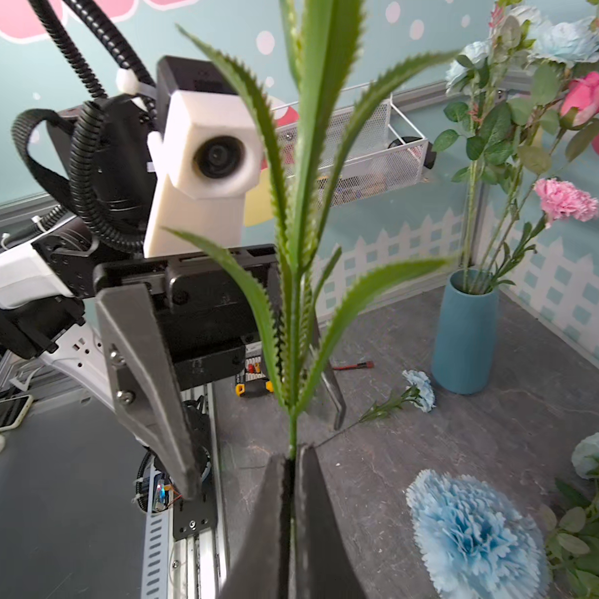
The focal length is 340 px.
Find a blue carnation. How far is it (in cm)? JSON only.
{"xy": [481, 543], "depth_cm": 18.0}
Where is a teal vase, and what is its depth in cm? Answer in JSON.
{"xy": [465, 342], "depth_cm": 55.9}
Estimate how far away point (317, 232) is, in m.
0.08
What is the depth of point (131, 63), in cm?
16.3
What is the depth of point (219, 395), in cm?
72.4
